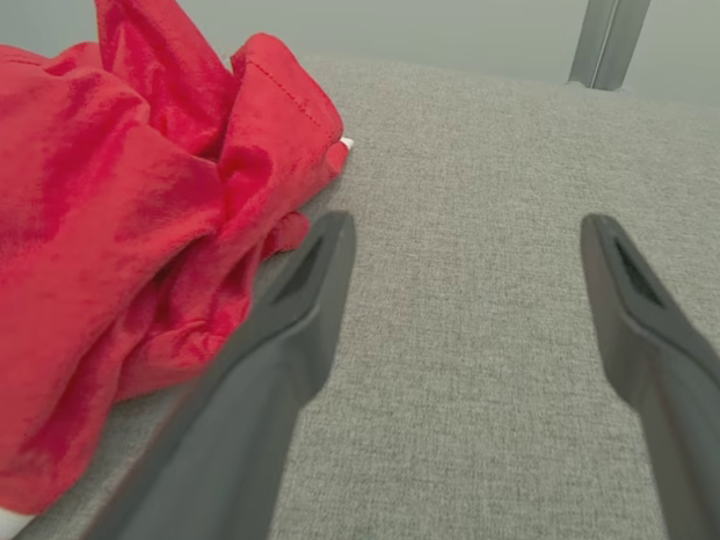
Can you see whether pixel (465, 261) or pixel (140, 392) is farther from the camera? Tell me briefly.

Looking at pixel (465, 261) and pixel (140, 392), the one further back is pixel (465, 261).

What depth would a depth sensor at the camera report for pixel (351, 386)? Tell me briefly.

Relative to the camera, pixel (351, 386) sits at a depth of 7.9 in.

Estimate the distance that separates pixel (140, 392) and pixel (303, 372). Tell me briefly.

The estimated distance from pixel (303, 372) to pixel (140, 392) is 4.7 in.

